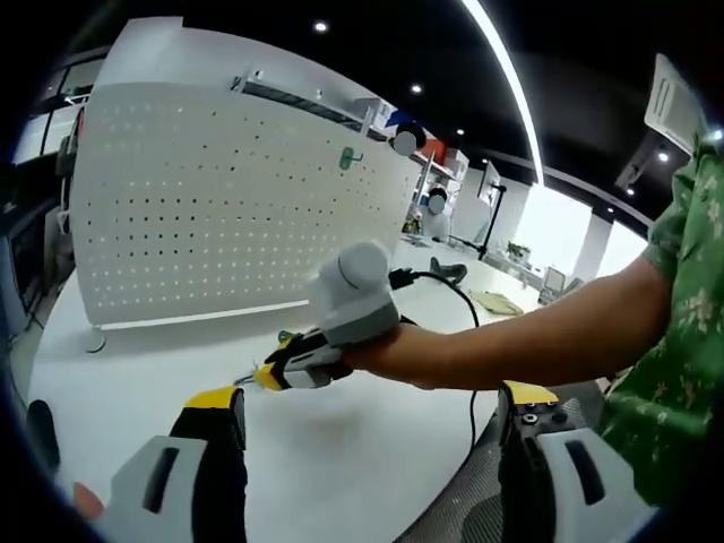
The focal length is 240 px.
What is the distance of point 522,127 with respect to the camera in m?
2.719

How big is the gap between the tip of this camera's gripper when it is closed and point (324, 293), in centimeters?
7.6

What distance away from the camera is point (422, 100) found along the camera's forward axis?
3167 millimetres

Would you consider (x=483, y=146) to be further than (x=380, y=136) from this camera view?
Yes

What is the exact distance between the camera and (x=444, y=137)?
4.192m

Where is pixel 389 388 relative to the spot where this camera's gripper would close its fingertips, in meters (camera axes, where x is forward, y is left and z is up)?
(0.221, -0.036, -0.124)

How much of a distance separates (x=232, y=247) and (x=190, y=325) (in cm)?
15.5

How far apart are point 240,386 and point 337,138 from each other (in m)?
0.426

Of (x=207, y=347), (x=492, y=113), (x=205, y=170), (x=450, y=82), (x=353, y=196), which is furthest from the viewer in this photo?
(x=492, y=113)

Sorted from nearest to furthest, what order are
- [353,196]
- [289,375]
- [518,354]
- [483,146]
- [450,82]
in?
[518,354] → [289,375] → [353,196] → [450,82] → [483,146]

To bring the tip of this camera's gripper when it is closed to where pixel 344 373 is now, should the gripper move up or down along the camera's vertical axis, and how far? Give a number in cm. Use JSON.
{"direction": "down", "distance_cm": 3.8}

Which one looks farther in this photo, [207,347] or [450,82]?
[450,82]

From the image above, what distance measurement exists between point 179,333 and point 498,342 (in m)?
0.429

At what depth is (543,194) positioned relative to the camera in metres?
4.186

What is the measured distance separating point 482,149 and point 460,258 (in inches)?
168.03

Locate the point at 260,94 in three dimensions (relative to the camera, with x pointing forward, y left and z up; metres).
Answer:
(1.680, 1.069, 1.818)

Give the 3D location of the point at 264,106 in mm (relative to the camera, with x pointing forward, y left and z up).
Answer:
(263, 154, 252)

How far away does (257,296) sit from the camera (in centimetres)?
41.5

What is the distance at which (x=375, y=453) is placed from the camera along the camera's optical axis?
23.0 cm

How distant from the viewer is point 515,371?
152 millimetres

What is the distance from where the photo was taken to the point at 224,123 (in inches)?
9.37

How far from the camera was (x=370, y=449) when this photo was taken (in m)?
0.234

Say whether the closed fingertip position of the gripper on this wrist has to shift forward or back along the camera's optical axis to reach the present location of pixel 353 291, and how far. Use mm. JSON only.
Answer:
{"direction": "forward", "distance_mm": 51}

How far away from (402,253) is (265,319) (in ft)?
3.024

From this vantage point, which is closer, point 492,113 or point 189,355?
point 189,355

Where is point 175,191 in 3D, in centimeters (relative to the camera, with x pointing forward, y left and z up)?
(23.5, 26.6, 11.8)

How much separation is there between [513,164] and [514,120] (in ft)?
6.959
